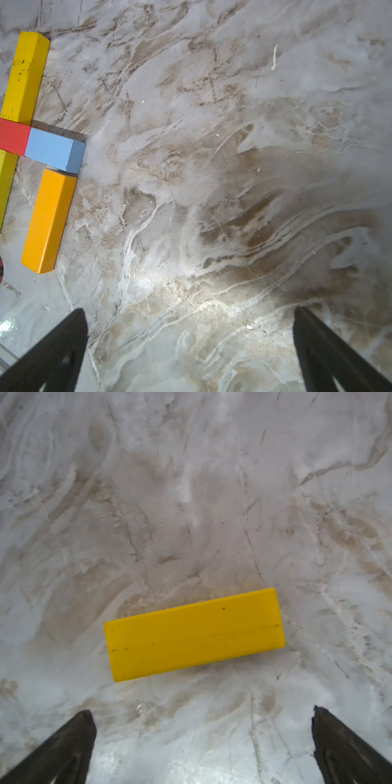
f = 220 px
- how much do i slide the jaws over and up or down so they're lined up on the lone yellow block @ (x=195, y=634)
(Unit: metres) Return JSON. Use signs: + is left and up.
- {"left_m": 0.004, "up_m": 0.020}
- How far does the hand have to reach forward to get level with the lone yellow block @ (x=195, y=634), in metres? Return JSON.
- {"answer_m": 0.031}
